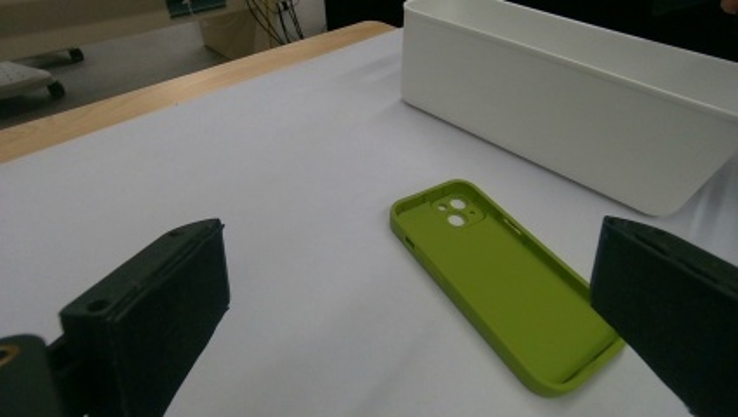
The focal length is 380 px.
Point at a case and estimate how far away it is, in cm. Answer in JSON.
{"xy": [500, 280], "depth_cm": 23.9}
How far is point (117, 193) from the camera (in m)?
0.280
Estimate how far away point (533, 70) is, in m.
0.286
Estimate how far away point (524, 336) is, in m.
0.213
